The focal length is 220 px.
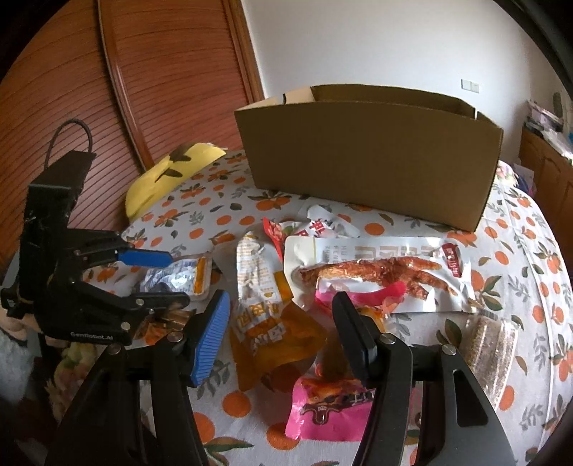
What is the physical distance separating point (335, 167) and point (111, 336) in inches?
10.08

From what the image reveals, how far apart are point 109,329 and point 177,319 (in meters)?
0.07

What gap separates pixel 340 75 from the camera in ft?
4.81

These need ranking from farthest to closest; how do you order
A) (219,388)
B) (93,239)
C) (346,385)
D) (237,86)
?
1. (237,86)
2. (93,239)
3. (219,388)
4. (346,385)

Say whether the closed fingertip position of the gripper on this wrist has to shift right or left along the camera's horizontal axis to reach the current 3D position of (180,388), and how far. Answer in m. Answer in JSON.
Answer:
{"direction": "left", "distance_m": 0.031}

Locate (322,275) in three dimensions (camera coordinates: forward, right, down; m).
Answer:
(0.159, 0.030, 0.028)

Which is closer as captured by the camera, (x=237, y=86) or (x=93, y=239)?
(x=93, y=239)

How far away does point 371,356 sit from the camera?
0.07 m

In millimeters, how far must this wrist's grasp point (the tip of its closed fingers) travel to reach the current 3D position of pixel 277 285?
30

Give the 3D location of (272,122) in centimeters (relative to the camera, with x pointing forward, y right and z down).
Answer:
(22.6, -0.9, -13.0)

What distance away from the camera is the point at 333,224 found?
21.0 cm

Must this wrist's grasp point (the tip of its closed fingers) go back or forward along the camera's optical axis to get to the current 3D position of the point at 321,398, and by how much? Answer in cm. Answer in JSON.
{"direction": "back", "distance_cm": 2.8}

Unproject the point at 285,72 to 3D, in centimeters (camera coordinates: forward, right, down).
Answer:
(165.2, 4.8, -154.7)

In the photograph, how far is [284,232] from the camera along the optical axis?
7.85 inches

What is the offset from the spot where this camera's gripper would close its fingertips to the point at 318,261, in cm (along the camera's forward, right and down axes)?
(4.9, 3.0, -1.7)

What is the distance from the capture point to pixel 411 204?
8.07 inches

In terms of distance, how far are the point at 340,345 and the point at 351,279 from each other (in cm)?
5.9

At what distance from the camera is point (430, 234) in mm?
191

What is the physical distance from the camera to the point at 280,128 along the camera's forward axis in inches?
8.92

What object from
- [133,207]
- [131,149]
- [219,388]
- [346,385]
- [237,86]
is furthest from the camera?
[237,86]

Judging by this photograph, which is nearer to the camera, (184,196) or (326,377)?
(326,377)

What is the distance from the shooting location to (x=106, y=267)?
252 millimetres

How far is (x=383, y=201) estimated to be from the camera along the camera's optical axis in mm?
225

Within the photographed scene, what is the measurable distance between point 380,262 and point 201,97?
0.97 m

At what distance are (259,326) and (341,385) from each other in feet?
0.20

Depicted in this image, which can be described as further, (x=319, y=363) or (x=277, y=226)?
(x=277, y=226)

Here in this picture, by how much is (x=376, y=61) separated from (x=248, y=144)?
182.0 centimetres
